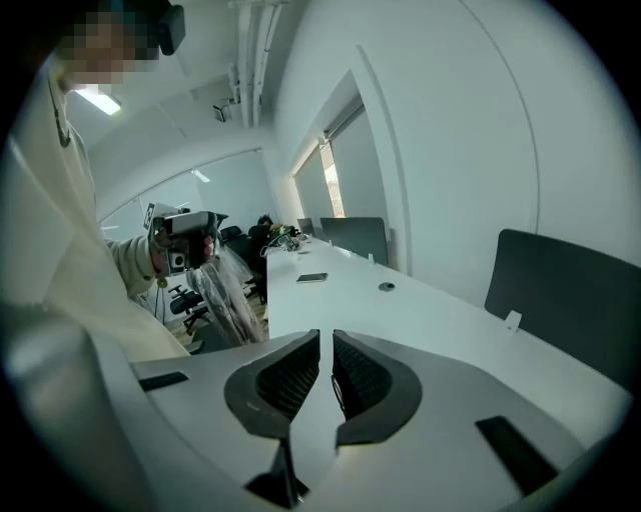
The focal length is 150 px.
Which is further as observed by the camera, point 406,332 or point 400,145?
point 400,145

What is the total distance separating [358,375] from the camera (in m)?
0.071

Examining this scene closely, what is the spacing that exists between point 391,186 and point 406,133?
223mm

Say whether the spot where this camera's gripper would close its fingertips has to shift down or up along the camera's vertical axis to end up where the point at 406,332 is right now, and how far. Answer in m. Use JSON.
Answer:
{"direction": "down", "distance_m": 0.157}

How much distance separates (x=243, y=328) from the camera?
2.661ft

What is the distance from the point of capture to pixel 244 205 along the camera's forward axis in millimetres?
2198

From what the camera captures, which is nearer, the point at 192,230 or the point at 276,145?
the point at 192,230

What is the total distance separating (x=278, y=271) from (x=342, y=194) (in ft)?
2.808

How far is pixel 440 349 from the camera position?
10.76 inches

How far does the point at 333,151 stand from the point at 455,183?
1.125 m

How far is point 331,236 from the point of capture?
4.081ft

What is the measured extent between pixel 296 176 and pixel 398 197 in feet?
6.817

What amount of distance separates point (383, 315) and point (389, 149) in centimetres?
63.5

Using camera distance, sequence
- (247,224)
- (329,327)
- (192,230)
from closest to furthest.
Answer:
1. (192,230)
2. (329,327)
3. (247,224)

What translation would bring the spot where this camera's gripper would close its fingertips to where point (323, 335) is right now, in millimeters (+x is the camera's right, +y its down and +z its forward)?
(9, 191, 325)

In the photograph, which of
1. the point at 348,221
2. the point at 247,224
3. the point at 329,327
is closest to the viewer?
the point at 329,327

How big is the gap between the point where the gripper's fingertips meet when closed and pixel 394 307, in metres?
0.445

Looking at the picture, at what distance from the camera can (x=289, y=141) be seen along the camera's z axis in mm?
1532

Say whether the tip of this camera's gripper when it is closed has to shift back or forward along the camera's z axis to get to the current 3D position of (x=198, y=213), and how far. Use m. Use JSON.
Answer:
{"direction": "forward", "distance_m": 0.088}

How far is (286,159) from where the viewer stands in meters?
1.893

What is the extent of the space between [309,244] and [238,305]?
36.64 inches

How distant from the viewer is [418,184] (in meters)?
0.483

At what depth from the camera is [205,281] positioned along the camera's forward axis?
56.2 centimetres

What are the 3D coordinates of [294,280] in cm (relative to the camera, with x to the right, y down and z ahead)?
(-15.6, 13.9, 84.3)

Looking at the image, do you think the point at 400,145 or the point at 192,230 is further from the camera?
the point at 400,145

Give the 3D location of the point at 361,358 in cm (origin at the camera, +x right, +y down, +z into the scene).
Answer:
(2.1, 5.5, 7.1)

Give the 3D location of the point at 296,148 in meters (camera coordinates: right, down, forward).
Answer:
(-0.273, -1.155, 1.404)
